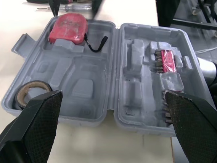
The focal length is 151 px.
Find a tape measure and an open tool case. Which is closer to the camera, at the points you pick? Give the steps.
Tape measure: at (68, 27), depth ≈ 25.3 cm
Open tool case: at (84, 84), depth ≈ 20.3 cm
Compare the depths: 20.3 < 25.3
Answer: open tool case
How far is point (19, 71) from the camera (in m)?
0.198
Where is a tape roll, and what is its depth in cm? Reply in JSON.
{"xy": [29, 93], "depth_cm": 18.5}
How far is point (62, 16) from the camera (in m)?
0.265
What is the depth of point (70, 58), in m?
0.230
